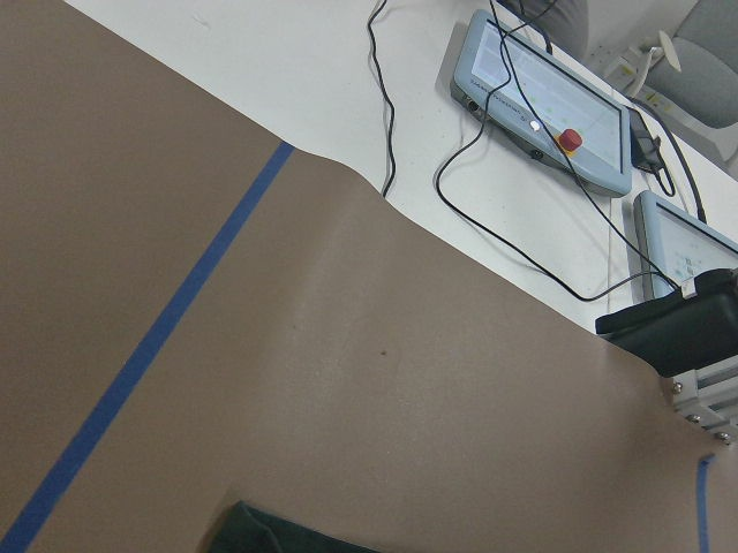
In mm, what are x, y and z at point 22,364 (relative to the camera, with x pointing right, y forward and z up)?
(-158, 244, -39)

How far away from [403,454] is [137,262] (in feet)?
0.606

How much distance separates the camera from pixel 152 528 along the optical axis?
0.238m

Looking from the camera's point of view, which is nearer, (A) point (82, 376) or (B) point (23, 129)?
(A) point (82, 376)

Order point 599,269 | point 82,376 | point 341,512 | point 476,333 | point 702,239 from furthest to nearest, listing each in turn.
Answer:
1. point 702,239
2. point 599,269
3. point 476,333
4. point 341,512
5. point 82,376

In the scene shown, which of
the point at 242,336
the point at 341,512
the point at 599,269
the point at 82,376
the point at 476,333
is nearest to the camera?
the point at 82,376

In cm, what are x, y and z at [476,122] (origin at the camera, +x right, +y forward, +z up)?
(14.2, 71.3, 20.9)

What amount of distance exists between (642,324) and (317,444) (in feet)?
1.072

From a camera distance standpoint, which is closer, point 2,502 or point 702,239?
point 2,502

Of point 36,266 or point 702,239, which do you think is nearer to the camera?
point 36,266

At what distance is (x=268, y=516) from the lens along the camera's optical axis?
0.260m

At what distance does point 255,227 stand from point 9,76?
16.4cm

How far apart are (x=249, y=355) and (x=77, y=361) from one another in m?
0.084

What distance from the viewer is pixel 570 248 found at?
2.207 ft

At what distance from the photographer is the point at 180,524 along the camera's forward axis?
0.798 ft

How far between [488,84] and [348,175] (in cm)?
40.3

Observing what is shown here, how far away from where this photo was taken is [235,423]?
0.907 ft

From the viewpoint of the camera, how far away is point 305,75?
604mm

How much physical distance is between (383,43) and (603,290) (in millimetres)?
426

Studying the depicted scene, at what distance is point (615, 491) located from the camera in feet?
1.221

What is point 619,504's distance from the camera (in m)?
0.369

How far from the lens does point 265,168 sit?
36.7cm

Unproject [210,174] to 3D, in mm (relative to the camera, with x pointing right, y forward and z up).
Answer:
(-102, 344, 67)
